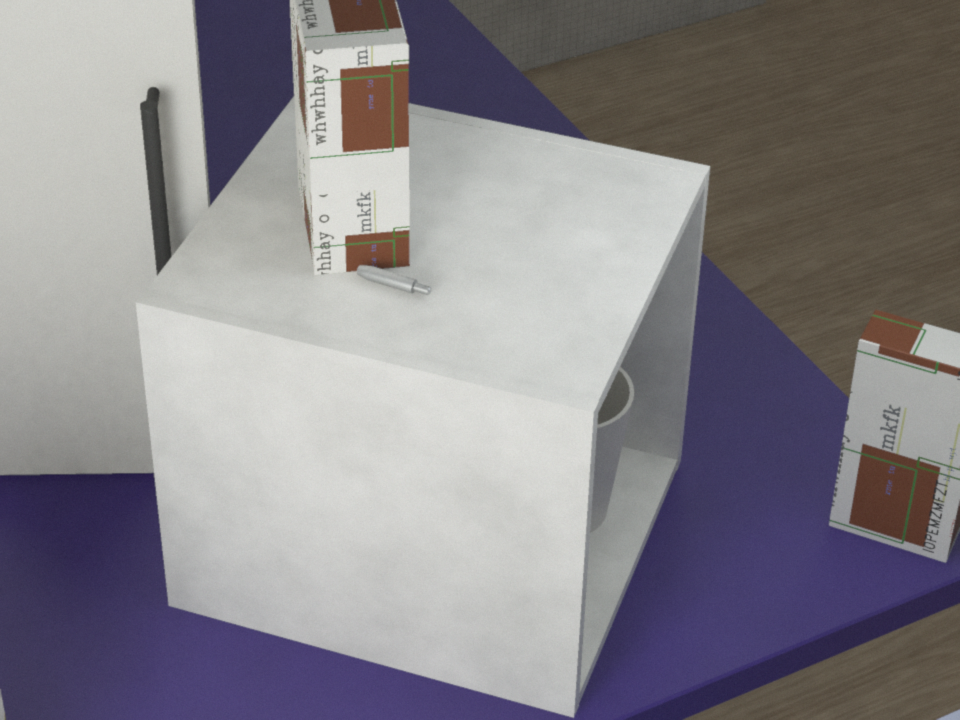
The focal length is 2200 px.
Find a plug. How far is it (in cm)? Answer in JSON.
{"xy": [392, 280], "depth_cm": 135.8}
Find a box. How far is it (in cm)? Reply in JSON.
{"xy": [352, 132], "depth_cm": 130.9}
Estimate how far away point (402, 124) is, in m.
1.311
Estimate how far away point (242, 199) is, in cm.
143.3
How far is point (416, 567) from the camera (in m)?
1.411
